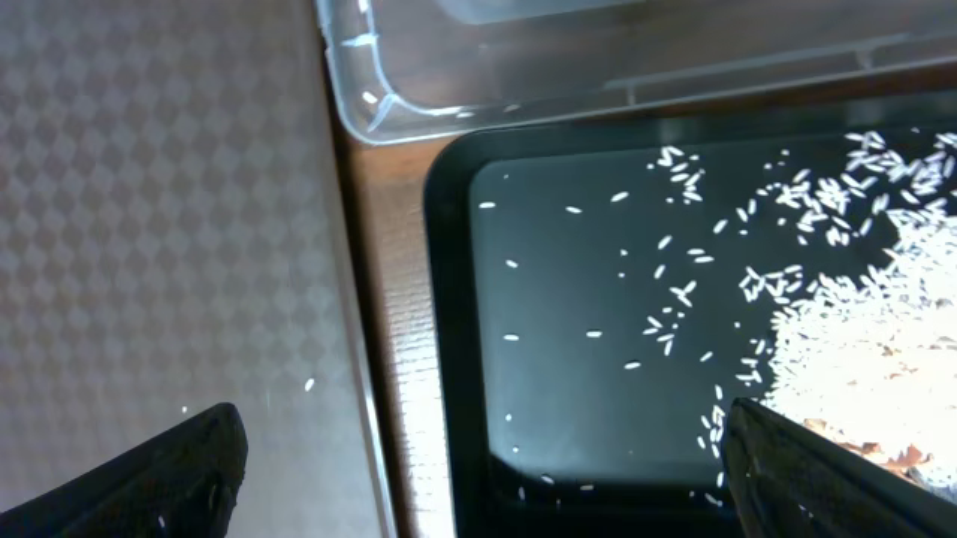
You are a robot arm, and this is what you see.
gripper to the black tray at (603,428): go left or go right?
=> right
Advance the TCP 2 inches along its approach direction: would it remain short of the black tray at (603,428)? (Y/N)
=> Y
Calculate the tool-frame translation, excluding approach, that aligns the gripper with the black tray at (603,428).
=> right 2.3 inches and down 3.5 inches
